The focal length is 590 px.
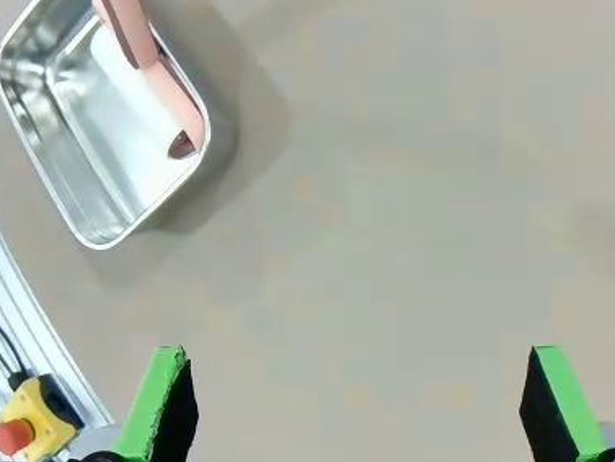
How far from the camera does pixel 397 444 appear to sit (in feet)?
1.22

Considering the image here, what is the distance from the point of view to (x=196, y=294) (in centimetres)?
41.1

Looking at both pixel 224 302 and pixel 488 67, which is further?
pixel 224 302

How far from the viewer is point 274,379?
397 mm

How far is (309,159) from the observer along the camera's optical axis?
14.79 inches

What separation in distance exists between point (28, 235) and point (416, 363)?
1.073 ft

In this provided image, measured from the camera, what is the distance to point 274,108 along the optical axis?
15.00 inches

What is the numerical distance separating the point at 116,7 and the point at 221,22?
12.7 centimetres

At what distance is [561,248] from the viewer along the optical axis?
33.0 cm

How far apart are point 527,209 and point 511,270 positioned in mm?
38

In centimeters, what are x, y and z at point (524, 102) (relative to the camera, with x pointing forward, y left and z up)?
(33.0, -12.8, 7.7)

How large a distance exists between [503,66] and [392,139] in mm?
82

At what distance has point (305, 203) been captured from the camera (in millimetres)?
379

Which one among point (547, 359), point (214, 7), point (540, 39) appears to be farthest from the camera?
point (214, 7)

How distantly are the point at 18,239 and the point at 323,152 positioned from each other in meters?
0.28

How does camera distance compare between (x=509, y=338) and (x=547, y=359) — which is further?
(x=509, y=338)

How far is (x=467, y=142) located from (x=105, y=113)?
0.27m

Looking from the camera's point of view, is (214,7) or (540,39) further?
(214,7)

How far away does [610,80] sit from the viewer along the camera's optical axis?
0.31 meters

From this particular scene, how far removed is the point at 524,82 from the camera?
32.8 cm

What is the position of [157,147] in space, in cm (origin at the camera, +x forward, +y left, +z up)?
(41.0, 10.7, 5.8)

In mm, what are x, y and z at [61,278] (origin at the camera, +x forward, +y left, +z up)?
(451, 200, -39)

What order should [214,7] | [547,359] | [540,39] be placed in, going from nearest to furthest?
[547,359] → [540,39] → [214,7]
